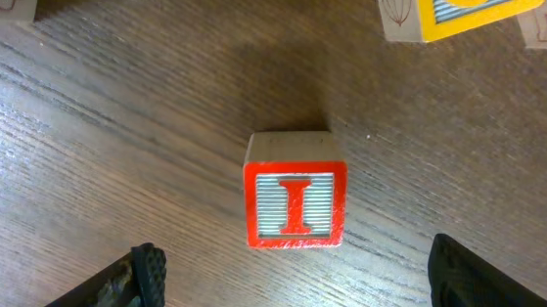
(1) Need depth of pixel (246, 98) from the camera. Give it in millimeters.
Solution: Maybe 115 mm.
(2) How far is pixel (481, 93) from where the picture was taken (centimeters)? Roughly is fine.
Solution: 11 cm, roughly.
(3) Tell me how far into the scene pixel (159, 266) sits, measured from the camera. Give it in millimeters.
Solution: The depth is 101 mm.
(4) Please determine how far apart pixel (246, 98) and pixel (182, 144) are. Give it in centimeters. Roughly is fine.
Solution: I get 3 cm.
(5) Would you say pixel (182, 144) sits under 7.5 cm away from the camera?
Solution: no
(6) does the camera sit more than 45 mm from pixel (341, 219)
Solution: yes
